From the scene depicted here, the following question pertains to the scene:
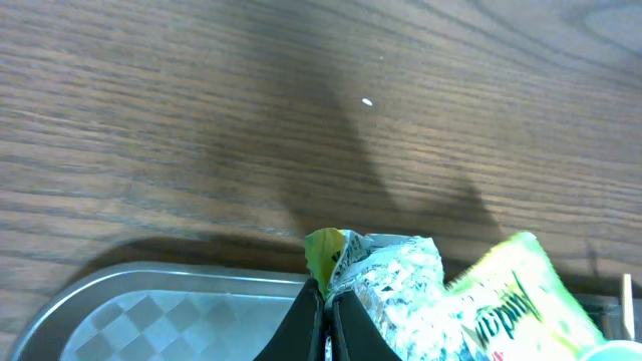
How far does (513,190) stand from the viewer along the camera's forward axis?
0.745 feet

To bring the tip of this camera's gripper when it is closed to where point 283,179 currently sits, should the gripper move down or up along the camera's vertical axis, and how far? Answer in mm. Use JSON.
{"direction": "up", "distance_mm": 34}

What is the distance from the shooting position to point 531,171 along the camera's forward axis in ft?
0.767

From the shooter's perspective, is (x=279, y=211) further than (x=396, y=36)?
No

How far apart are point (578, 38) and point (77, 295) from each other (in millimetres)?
381

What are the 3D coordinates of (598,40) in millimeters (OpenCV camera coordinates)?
(231, -119, 271)

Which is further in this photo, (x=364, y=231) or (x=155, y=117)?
(x=364, y=231)

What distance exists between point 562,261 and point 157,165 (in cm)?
27.2

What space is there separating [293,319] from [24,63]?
0.611 ft

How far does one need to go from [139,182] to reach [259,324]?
95 millimetres

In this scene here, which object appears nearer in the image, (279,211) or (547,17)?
(279,211)

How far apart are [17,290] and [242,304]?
0.324 ft

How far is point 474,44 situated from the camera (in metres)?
0.234

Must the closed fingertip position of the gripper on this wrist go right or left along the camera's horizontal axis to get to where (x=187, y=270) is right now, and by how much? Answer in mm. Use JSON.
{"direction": "left", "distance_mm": 66}

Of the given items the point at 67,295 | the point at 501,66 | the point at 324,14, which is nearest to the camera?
the point at 67,295

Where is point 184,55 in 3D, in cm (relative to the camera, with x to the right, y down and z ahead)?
(-7.7, -6.9, 17.8)

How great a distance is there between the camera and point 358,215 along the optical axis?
19.3cm

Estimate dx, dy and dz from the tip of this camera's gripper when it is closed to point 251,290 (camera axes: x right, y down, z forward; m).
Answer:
(-0.036, 0.022, 0.072)

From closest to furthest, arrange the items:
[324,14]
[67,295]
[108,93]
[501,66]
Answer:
[67,295]
[108,93]
[324,14]
[501,66]

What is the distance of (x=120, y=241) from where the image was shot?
158 millimetres

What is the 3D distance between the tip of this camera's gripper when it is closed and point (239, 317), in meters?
0.088

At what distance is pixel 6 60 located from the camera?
0.508 ft

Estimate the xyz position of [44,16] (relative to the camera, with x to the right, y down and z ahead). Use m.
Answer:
(-0.140, -0.083, 0.162)

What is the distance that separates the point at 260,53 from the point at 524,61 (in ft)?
0.651

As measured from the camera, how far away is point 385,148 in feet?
0.669

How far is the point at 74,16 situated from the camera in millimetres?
165

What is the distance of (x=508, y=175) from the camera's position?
0.227 meters
